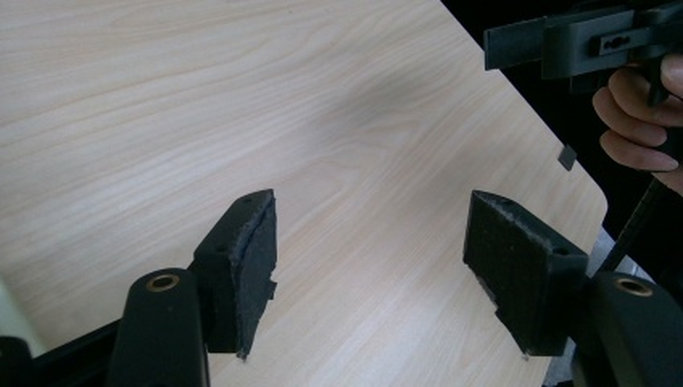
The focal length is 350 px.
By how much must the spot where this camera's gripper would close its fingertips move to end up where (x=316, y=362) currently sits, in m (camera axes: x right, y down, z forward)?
(-0.025, 0.096, 0.100)

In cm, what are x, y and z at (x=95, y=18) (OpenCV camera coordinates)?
(-17.2, -12.2, 24.2)

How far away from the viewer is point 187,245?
20.8cm

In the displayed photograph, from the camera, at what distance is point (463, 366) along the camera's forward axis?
0.257m

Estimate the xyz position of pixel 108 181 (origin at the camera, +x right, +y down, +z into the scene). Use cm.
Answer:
(-13.7, -0.7, 20.4)

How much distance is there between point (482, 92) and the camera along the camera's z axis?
0.430 metres

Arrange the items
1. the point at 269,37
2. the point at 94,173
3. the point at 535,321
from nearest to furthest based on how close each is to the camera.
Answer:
the point at 535,321
the point at 94,173
the point at 269,37

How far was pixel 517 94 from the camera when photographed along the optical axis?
1.539 feet

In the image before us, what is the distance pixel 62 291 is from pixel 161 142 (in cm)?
10.0

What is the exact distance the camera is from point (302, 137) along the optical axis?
10.97 inches

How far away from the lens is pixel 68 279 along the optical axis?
0.177m

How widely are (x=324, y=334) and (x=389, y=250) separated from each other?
8.2 centimetres

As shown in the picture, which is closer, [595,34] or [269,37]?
[595,34]

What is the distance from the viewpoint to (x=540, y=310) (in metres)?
0.071

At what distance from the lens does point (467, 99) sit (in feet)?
1.343

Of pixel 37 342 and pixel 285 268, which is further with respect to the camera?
pixel 285 268

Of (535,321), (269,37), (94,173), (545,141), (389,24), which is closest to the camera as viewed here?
(535,321)

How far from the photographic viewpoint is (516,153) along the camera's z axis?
16.02 inches

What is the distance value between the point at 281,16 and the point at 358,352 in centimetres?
29.3

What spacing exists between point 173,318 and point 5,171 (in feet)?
0.653

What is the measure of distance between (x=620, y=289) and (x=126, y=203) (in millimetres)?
225

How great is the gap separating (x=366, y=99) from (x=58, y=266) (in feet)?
0.856

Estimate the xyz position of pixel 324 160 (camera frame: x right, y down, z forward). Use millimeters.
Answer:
(-14, -27, 280)

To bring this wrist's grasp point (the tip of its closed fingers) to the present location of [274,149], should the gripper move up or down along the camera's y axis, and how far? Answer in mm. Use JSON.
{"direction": "up", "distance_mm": 41}

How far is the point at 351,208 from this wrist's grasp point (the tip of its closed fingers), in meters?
0.159

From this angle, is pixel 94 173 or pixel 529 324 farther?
pixel 94 173

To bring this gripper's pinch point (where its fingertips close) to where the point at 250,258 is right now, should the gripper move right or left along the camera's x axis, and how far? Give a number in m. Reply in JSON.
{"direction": "left", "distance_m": 0.030}
